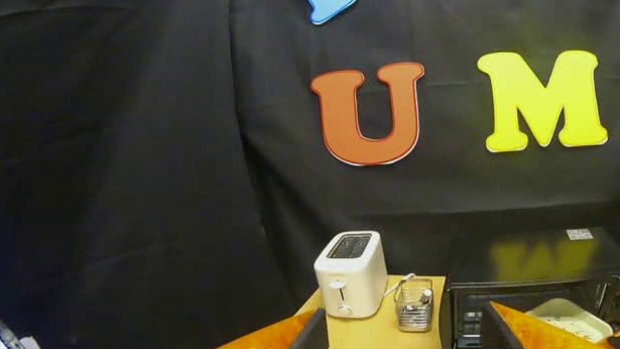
(1) Of the electric oven near (535,274) and point (282,341), which sits deeper in the scene? Tell me briefly.
Solution: The electric oven near (535,274), by depth.
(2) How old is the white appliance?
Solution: Can't tell from the photo.
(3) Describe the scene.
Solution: A white toaster and a small wire basket sit on a light wooden surface beside a black oven-like appliance. Behind them hangs a black cloth with large colorful letters on it, including a U and an M. Orange-and-black gripper parts show along the bottom edge.
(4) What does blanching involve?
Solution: Brief boiling, then cooling in ice water.
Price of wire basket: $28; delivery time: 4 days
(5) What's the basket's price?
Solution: $28
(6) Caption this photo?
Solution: Kitchen appliances in front of a black backdrop with colorful letters.
